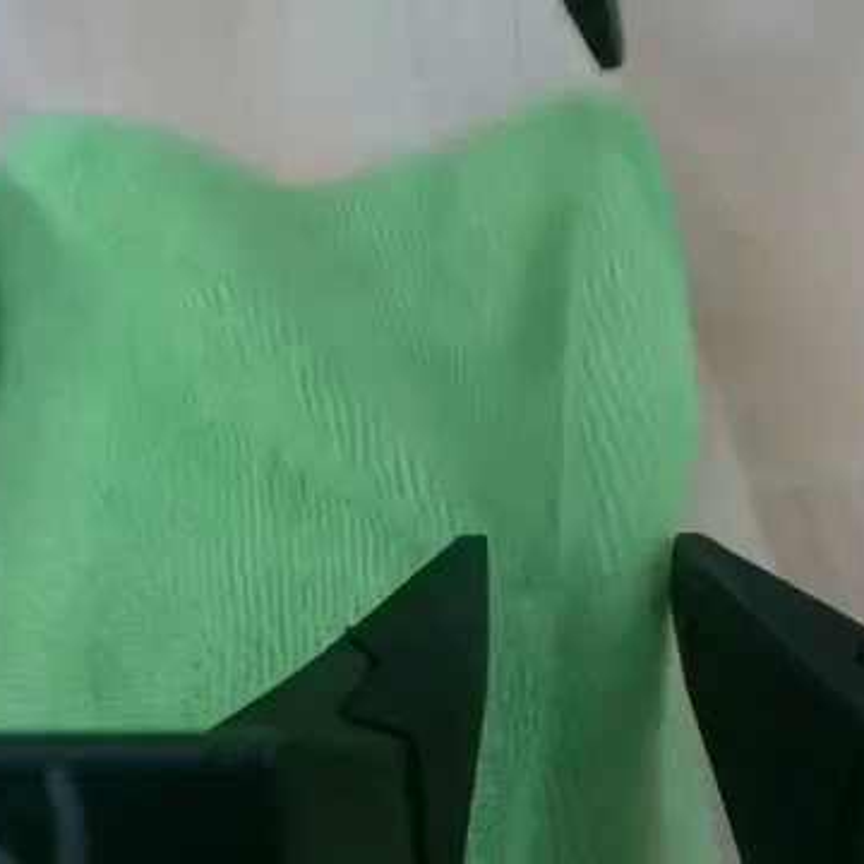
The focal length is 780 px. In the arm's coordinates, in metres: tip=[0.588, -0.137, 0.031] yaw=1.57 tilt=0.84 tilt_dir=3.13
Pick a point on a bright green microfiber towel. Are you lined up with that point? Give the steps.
Bright green microfiber towel: pixel (152, 387)
Going straight down, the gripper lands at: (580, 589)
Error right in the image ≈ -0.079 m
Error up in the image ≈ 0.044 m
Image right, in the arm's axes = (cos(yaw), sin(yaw)) = (cos(1.57), sin(1.57)) = (0.001, 1.000)
Image up, in the arm's axes = (-sin(yaw), cos(yaw)) = (-1.000, 0.001)
Move = error right × image right + error up × image up = -0.079 × (0.001, 1.000) + 0.044 × (-1.000, 0.001) = (-0.044, -0.079) m
Target = tip + move = (0.588, -0.137) + (-0.044, -0.079) = (0.544, -0.216) m
Distance to move = √((-0.044)² + (-0.079)²) = 0.090 m
Lined up (within 0.02 m)? 0.090 ≥ 0.02, so no
